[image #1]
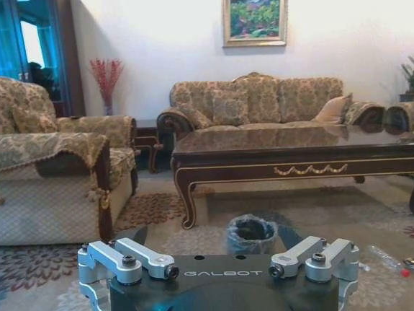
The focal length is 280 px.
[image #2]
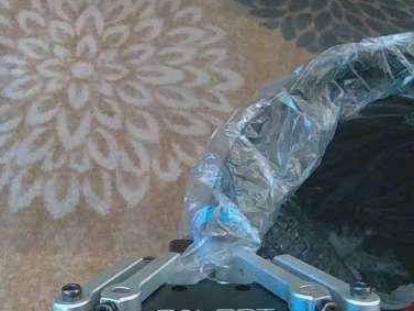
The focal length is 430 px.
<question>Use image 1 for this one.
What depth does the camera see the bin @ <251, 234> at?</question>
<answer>1.37 meters</answer>
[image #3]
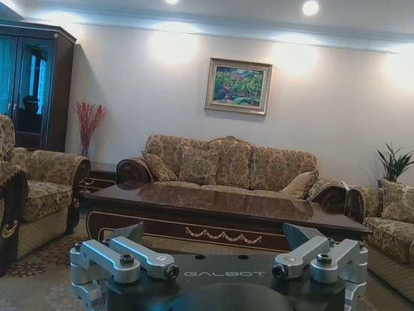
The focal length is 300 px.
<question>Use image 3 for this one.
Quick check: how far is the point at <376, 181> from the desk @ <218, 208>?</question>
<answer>2.81 meters</answer>
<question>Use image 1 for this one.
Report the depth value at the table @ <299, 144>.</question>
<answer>1.81 meters</answer>
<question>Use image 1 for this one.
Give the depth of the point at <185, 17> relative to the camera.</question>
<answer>3.47 meters</answer>
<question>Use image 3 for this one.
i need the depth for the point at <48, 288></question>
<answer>1.60 meters</answer>
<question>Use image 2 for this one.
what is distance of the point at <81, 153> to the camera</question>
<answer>0.53 meters</answer>
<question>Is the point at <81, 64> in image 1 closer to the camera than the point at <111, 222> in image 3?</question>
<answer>no</answer>
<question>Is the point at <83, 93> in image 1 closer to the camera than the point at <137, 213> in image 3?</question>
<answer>no</answer>
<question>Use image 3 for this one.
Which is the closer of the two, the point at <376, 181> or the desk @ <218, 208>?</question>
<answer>the desk @ <218, 208></answer>
